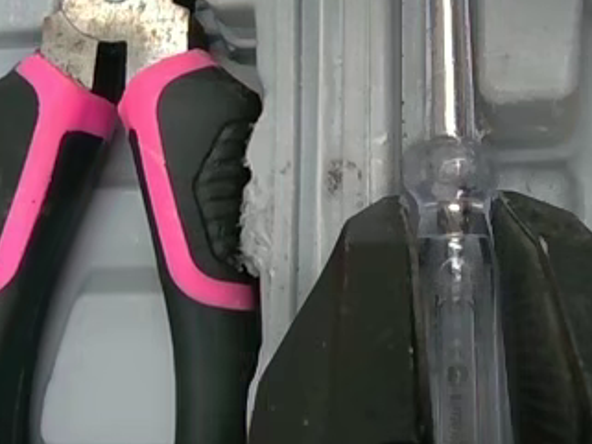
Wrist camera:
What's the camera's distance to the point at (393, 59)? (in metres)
0.114 metres
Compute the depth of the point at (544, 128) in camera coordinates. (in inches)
4.4 inches
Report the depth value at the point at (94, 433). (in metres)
0.127 metres
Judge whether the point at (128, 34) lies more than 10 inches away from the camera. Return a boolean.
false
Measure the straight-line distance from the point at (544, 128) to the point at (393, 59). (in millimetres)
27 millimetres
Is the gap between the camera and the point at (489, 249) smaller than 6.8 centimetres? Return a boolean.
false
